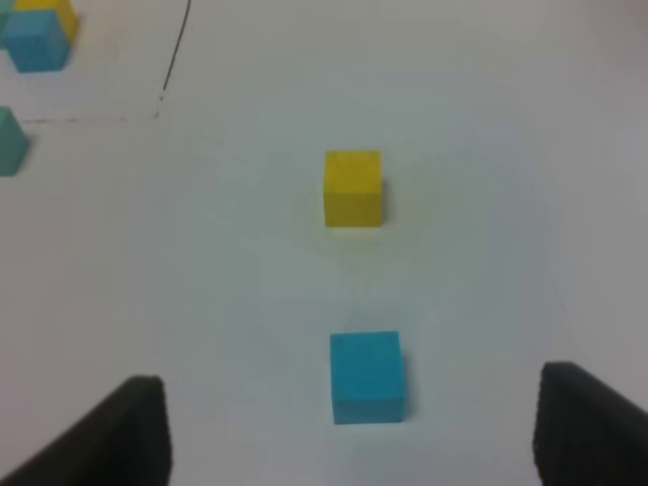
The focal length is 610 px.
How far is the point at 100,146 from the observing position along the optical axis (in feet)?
1.694

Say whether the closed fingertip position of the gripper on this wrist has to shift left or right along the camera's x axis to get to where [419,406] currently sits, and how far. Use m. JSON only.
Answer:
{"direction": "right", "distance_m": 0.053}

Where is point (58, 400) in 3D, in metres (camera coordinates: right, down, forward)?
(-0.163, 0.095, 0.379)

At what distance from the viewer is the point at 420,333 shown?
0.398 meters

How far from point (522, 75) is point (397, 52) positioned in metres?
0.117

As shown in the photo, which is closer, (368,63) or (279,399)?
(279,399)

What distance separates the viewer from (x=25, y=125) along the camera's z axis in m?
0.533

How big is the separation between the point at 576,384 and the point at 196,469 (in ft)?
0.951

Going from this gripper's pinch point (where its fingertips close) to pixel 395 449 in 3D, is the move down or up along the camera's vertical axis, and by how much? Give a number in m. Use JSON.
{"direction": "down", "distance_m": 0.087}

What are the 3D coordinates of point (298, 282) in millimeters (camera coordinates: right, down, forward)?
(-20, 27, 427)

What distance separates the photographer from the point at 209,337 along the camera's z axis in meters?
0.402

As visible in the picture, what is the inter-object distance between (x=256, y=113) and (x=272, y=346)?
0.230 meters

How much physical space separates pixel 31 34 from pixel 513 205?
0.442 m

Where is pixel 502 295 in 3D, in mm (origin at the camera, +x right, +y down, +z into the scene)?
(118, 34, 414)

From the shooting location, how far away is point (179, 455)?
1.168 ft

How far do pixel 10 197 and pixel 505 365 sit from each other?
38.4 cm

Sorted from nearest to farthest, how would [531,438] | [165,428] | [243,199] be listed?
[165,428]
[531,438]
[243,199]

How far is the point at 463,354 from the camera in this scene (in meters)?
0.388

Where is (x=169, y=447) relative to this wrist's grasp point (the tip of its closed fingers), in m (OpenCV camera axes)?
(-0.033, 0.010, 0.002)

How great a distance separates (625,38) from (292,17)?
1.054 feet

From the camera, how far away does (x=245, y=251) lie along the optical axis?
445 millimetres

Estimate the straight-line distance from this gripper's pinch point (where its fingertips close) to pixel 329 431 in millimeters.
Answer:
254

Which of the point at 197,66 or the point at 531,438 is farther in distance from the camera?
the point at 197,66

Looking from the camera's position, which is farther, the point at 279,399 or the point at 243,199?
the point at 243,199

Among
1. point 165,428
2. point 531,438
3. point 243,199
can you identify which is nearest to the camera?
point 165,428

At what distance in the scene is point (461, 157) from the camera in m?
0.496

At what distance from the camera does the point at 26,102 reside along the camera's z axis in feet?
1.811
